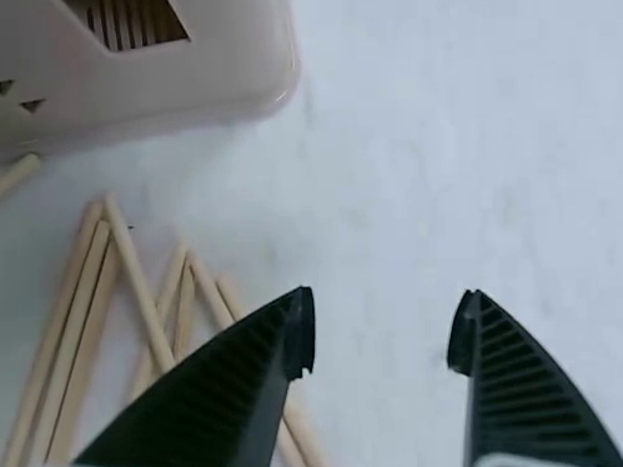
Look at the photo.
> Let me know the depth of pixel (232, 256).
0.204 metres
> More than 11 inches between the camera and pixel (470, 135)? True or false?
false
